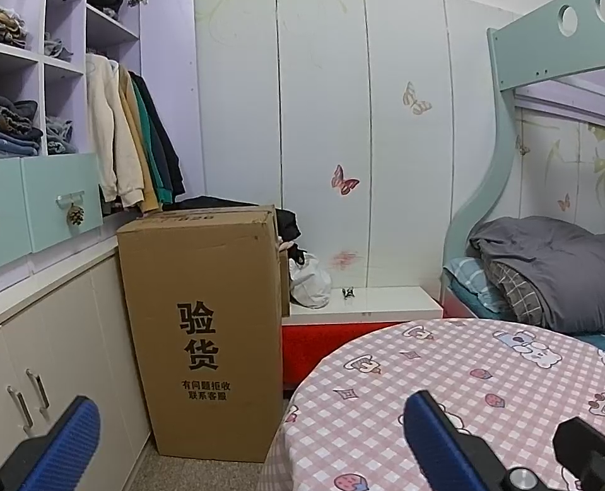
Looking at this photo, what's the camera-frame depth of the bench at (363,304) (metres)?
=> 1.60 m
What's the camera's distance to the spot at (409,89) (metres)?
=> 1.62 m
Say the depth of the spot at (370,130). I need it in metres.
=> 1.66 m
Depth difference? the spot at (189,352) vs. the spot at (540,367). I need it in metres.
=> 0.60 m
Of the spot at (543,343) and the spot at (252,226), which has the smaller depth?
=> The spot at (543,343)
